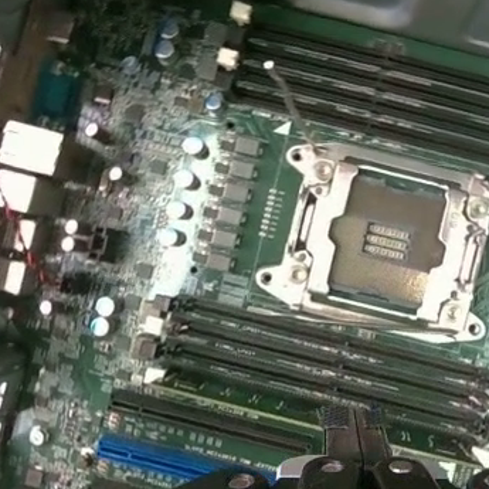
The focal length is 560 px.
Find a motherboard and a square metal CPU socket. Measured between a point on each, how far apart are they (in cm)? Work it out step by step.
Motherboard: at (319, 210), depth ≈ 24.4 cm
Square metal CPU socket: at (389, 231), depth ≈ 24.8 cm
Gap across the image ≈ 3.2 cm
Depth gap = 24.8 − 24.4 = 0.4 cm
Straight-line distance = √(gap across the image² + depth gap²) = √(3.2² + 0.4²) = 3.2 cm
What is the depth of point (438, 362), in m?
0.245
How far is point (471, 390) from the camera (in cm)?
24.4
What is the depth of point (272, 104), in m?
0.247
